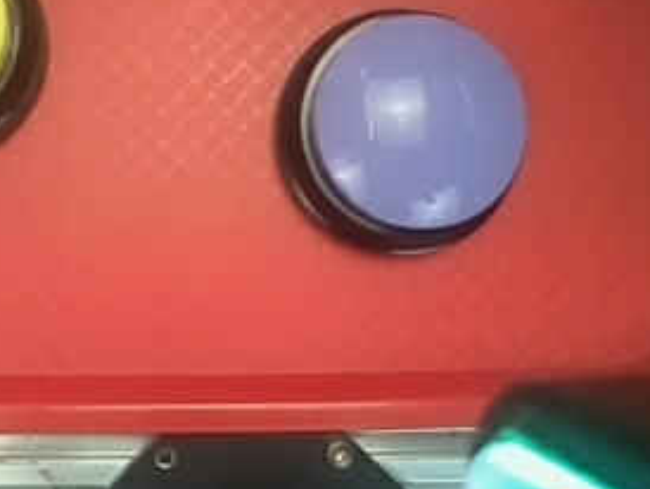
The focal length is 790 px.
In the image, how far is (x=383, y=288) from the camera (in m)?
0.294

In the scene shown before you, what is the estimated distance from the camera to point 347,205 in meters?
0.261

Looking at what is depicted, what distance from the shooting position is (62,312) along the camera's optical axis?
270mm

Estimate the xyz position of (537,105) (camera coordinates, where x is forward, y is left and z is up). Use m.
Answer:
(0.306, -0.079, 0.052)

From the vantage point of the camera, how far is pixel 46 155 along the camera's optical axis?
0.270 m

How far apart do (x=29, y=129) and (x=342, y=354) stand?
140mm

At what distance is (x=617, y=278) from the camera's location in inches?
12.27

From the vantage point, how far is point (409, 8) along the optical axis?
0.975 feet

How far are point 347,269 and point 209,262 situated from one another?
5.0 cm

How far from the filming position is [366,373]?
0.293m

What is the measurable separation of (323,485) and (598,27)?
199mm

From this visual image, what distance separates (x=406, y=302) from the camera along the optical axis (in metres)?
0.296

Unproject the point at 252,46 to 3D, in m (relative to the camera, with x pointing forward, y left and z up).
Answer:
(0.286, 0.026, 0.073)

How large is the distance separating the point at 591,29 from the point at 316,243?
0.134 m

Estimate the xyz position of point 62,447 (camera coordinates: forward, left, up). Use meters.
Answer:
(0.273, 0.093, -0.074)

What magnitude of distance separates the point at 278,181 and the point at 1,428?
13.1cm

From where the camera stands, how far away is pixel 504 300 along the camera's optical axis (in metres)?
0.303

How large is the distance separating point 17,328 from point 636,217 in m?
0.234
